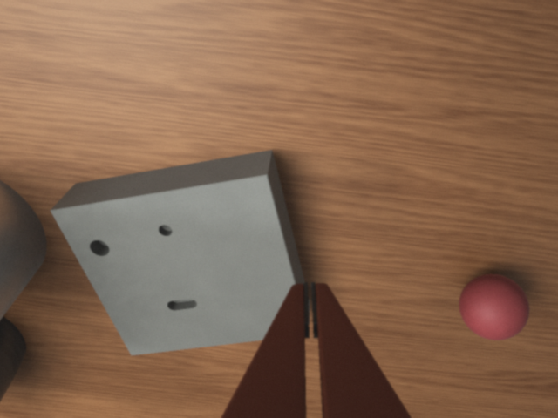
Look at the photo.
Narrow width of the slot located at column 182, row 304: 0.8 centimeters
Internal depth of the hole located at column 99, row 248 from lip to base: 1.0 centimeters
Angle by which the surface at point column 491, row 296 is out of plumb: 26 degrees
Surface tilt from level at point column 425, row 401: 0 degrees
